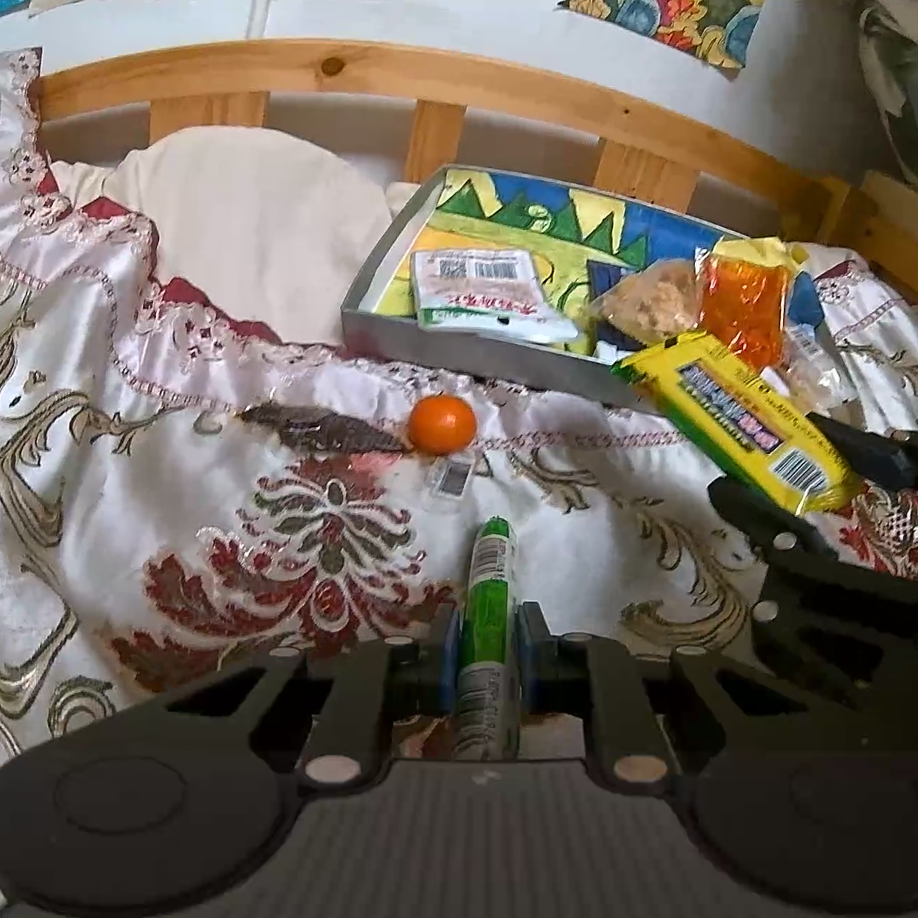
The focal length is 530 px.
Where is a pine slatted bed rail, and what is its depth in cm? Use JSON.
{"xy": [654, 154], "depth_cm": 44.4}
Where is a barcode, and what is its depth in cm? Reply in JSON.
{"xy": [795, 467], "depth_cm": 17.0}
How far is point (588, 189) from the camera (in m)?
0.43
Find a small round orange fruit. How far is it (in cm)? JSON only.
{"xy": [442, 422], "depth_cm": 25.4}
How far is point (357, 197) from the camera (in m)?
0.40
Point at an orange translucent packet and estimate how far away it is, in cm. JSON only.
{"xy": [744, 298], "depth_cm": 31.0}
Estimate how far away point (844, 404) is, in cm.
29.6
